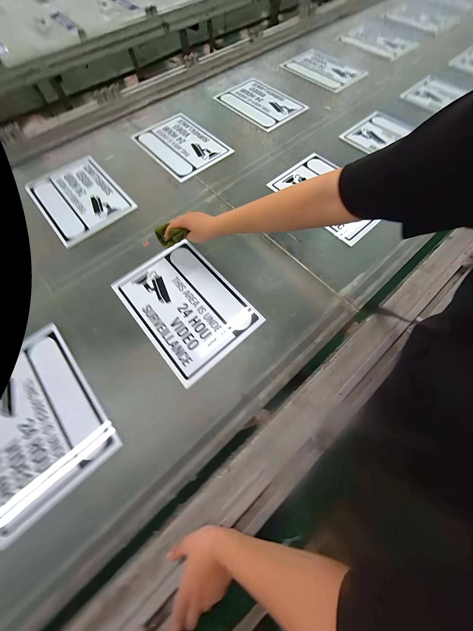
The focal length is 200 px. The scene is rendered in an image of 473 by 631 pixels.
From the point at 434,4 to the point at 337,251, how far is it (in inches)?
73.73

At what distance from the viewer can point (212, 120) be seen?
820mm

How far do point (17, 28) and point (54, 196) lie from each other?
4.428 ft

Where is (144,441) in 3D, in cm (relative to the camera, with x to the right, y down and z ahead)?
(-19.3, 26.5, 42.0)

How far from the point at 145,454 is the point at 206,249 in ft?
1.696

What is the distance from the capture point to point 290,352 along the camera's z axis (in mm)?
475

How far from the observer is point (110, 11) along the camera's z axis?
1.227 m

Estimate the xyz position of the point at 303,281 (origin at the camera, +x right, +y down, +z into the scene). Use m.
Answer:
(0.183, -0.092, 0.542)

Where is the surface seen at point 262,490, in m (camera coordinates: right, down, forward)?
(0.048, 0.326, 0.371)

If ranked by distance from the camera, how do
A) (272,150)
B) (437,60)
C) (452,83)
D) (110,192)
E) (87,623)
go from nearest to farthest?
(87,623) → (110,192) → (272,150) → (452,83) → (437,60)

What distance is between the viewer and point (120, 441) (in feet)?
1.343

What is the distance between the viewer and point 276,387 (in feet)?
1.479

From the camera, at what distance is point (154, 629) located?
0.977 feet

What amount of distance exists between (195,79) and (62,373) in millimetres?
1328

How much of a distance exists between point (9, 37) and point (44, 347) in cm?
188.7

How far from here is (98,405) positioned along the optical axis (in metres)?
0.443

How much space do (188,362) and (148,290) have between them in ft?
0.749

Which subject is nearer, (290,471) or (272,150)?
(290,471)

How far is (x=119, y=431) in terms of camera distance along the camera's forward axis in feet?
1.385

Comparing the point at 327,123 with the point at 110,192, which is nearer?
the point at 110,192

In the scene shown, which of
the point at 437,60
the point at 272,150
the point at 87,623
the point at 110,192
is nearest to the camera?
the point at 87,623

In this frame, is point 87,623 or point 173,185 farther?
point 173,185

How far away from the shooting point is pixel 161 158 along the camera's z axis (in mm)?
736
